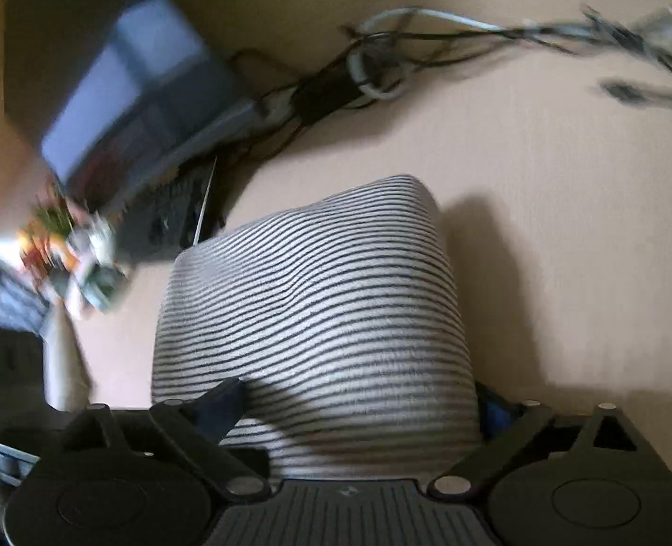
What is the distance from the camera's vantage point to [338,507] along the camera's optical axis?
50 mm

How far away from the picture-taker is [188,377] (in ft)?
0.460

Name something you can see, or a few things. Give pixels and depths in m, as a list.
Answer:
- monitor (146,97): 0.276 m

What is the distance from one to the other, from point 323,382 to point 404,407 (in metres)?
0.030

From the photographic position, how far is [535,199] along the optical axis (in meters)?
0.170

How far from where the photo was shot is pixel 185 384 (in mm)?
138

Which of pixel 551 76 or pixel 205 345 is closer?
pixel 205 345

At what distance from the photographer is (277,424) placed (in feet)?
0.394

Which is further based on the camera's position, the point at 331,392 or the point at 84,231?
the point at 84,231

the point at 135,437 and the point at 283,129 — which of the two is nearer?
the point at 135,437

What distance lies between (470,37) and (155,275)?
1.623ft

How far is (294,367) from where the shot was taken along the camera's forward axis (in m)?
0.127

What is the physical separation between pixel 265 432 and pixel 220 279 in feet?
0.262

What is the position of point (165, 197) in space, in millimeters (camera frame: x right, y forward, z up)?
(-251, 473, 116)

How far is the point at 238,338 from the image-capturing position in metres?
0.144

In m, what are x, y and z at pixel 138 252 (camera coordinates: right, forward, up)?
(-0.315, 0.504, 0.039)

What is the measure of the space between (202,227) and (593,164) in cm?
39.0

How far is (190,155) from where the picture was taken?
1.118ft
